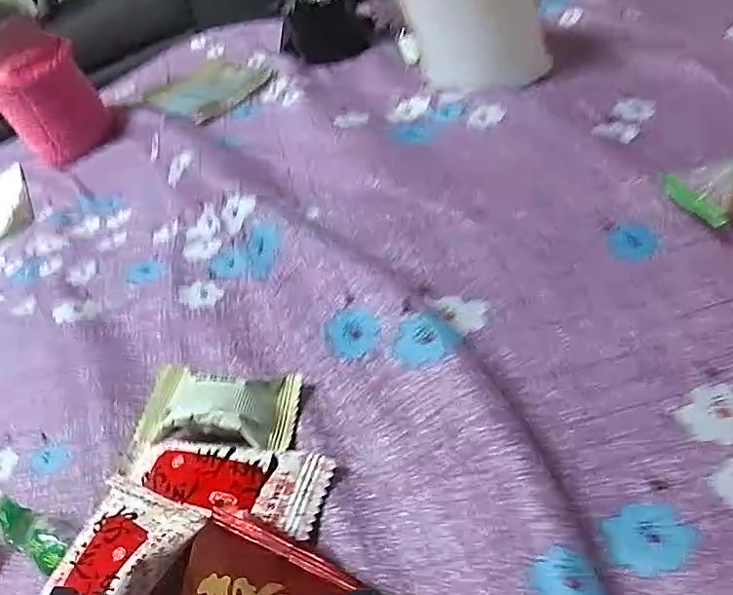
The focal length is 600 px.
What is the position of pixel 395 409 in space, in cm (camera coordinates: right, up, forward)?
(0.9, -3.5, 18.8)

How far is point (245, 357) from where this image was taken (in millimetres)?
228

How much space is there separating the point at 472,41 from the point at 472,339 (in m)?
0.20

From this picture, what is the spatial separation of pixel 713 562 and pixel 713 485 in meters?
0.02

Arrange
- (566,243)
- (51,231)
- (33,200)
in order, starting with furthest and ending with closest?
(33,200)
(51,231)
(566,243)

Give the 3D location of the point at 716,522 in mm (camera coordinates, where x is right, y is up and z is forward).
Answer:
(104, -53, 141)

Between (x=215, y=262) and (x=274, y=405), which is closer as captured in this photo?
(x=274, y=405)

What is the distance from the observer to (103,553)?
149mm

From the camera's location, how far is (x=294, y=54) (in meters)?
0.47

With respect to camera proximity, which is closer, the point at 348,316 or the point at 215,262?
the point at 348,316

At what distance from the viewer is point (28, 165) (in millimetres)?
513

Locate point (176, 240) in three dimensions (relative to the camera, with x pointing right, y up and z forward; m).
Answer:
(-0.098, 0.032, 0.305)

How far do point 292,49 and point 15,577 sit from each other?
0.44m

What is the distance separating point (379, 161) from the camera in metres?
0.31

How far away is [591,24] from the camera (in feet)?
1.30

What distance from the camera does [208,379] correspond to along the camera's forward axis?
0.647 ft

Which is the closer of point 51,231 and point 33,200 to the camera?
point 51,231

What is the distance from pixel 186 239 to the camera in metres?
0.30

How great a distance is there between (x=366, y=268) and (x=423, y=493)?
0.293 ft

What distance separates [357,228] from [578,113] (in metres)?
0.15

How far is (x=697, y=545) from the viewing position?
0.452ft

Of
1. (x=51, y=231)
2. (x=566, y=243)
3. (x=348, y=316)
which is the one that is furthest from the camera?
(x=51, y=231)
